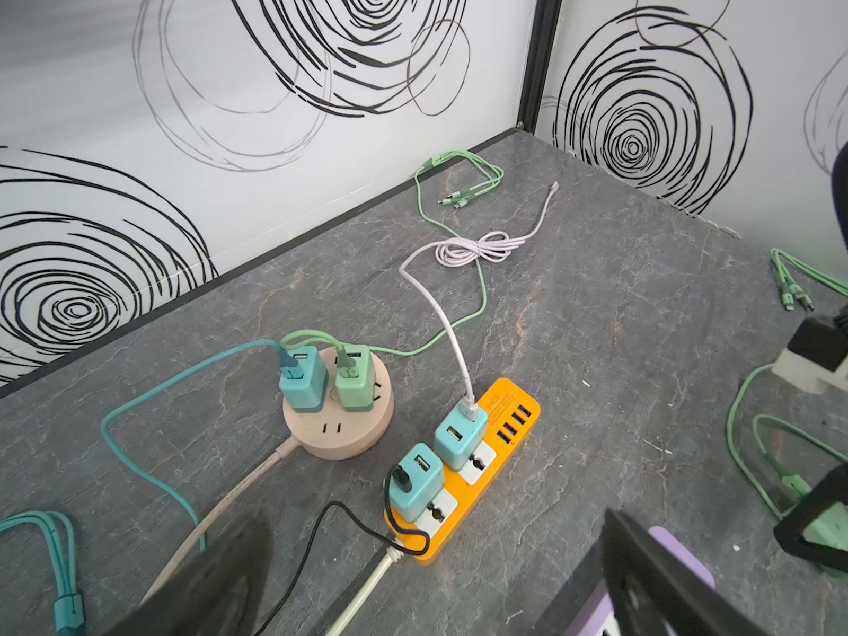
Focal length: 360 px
Moving rightward in the image from the orange power strip seen at (512,409), is the gripper heading toward or away from the round beige socket seen at (335,433)? Answer in JSON. -> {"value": "away from"}
Reading the scene left to right like a line of text, which comes first, the round beige socket seen at (335,433) or the orange power strip seen at (512,409)? Answer in JSON. -> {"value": "the round beige socket"}
